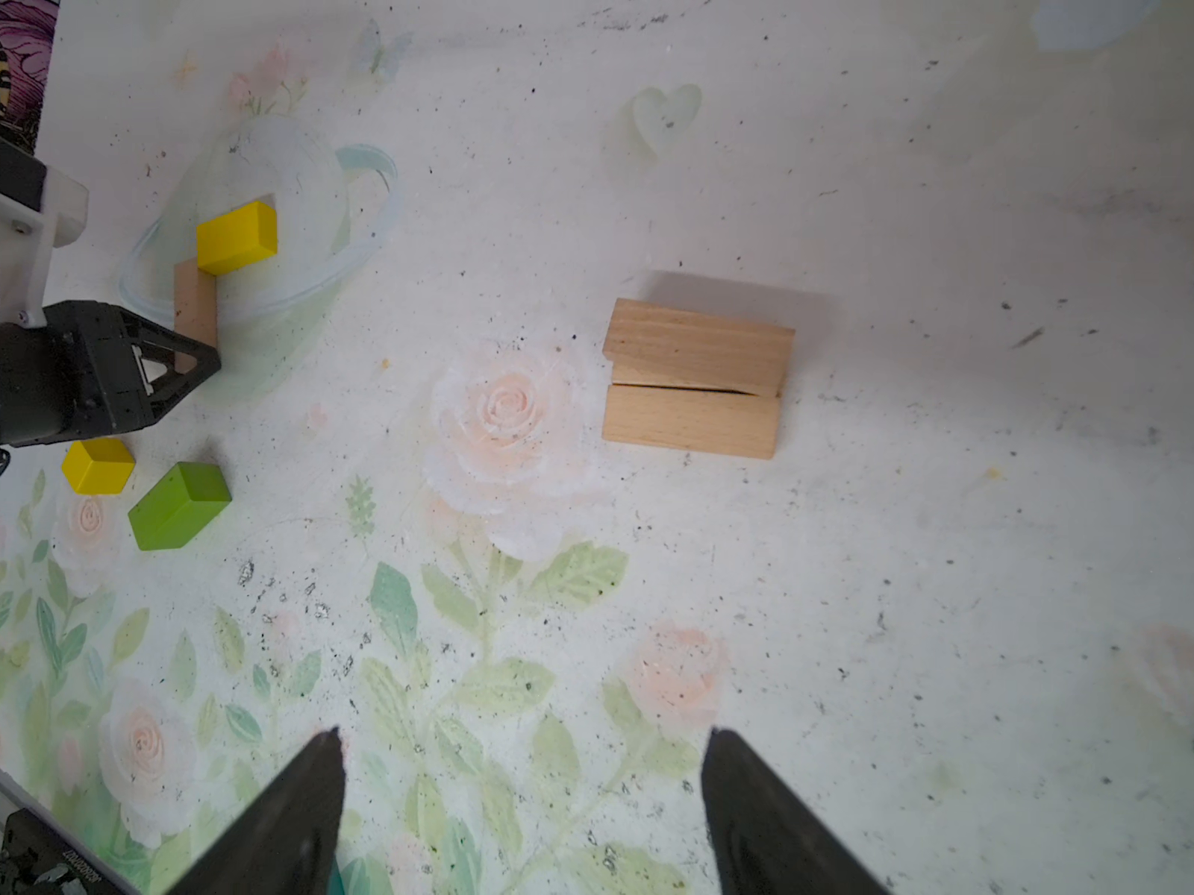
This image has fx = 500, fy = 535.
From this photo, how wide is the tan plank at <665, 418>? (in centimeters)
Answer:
2.5 cm
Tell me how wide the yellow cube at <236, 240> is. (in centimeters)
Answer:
3.6 cm
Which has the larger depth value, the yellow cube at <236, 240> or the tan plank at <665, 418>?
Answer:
the yellow cube
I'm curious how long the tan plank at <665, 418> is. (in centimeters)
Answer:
7.4 cm
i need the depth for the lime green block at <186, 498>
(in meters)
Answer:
0.326 m
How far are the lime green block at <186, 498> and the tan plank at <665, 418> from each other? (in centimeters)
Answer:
30.3 cm
